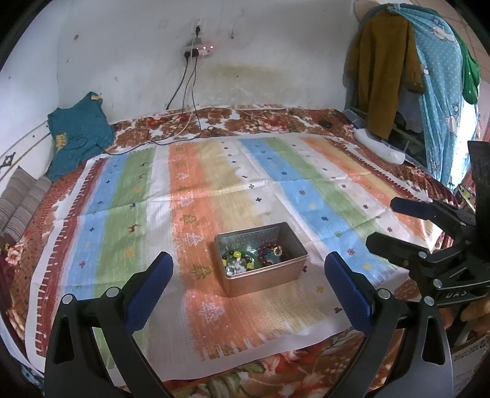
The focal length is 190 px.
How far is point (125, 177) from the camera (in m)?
0.542
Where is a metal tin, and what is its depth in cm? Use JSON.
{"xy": [263, 277], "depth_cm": 28.2}
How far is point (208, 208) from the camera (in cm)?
46.8
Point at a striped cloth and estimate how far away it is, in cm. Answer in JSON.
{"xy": [196, 190], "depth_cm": 51.7}
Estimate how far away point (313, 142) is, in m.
0.923
